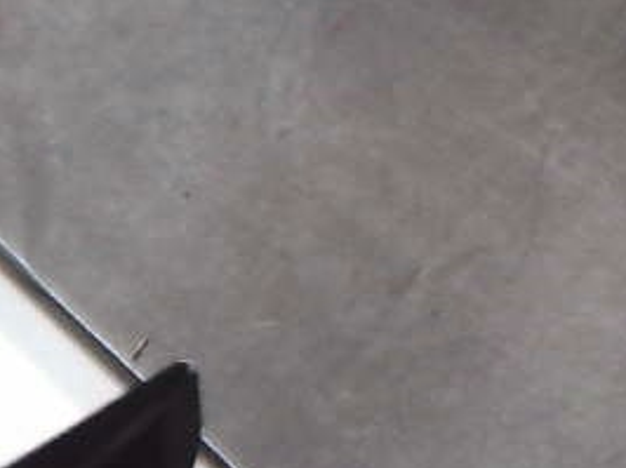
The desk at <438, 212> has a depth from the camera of 367 millimetres.
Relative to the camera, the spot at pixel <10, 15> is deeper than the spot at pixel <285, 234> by 109 millimetres.
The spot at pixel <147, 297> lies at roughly 414 millimetres from the camera.
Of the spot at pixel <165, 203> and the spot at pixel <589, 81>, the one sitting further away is the spot at pixel <165, 203>.
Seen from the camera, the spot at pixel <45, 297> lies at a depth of 442 millimetres.
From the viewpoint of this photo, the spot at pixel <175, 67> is 447 millimetres away.
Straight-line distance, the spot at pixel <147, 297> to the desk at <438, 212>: 117 millimetres.
